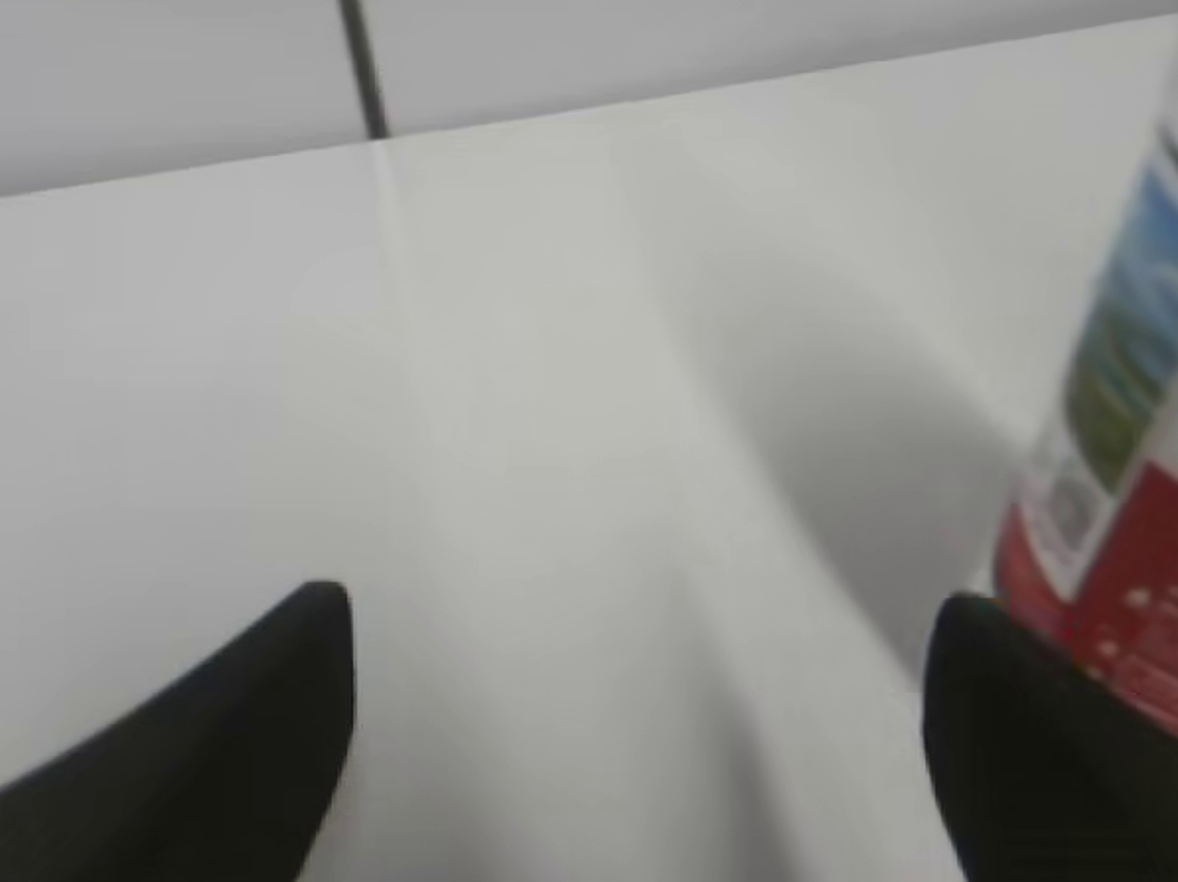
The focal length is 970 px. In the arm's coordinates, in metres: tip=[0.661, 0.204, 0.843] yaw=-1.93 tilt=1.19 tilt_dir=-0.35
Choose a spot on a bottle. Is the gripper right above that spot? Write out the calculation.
Bottle: pixel (1129, 551)
Going straight down, the gripper lands at: (645, 856)
Offset right in the image ~ 0.064 m
Offset up in the image ~ 0.012 m
Image right, in the arm's axes = (cos(yaw), sin(yaw)) = (cos(-1.93), sin(-1.93)) = (-0.352, -0.936)
Image up, in the arm's axes = (-sin(yaw), cos(yaw)) = (0.936, -0.352)
Move = offset right * image right + offset up * image up = 0.064 * (-0.352, -0.936) + 0.012 * (0.936, -0.352) = (-0.011, -0.064) m
Target = tip + move = (0.661, 0.204) + (-0.011, -0.064) = (0.650, 0.140) m
Length of the move = sqrt((-0.011)**2 + (-0.064)**2) = 0.065 m
Lined up (within 0.02 m)? 0.065 >= 0.02, so no
